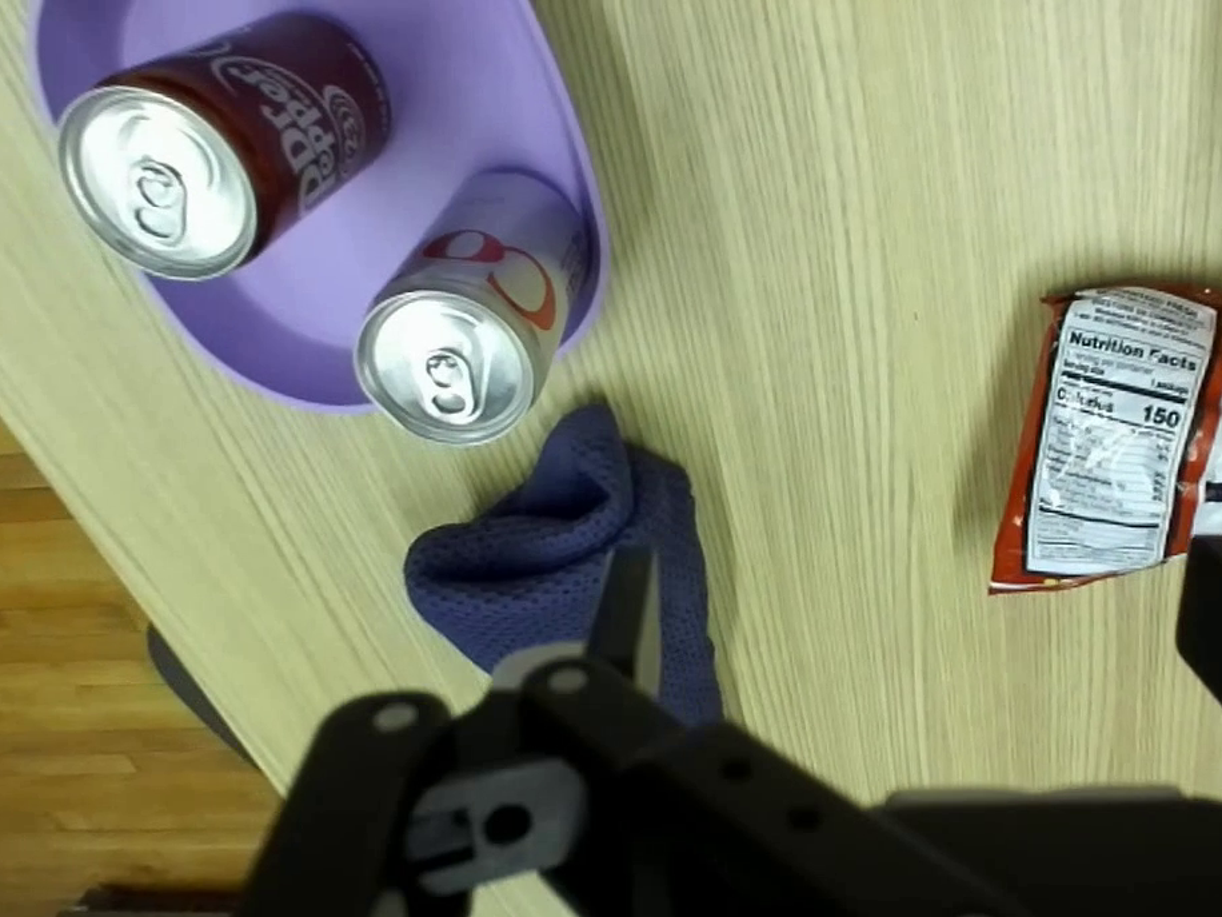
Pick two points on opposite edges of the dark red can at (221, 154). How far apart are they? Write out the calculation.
True size ≈ 10.6 cm
Endpoints: (78, 207), (385, 95)
Size in the image = √((385 − 78)² + (207 − 95)²) = 327 px
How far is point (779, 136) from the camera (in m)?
0.35
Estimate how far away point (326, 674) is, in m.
0.54
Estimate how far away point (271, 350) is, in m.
0.40
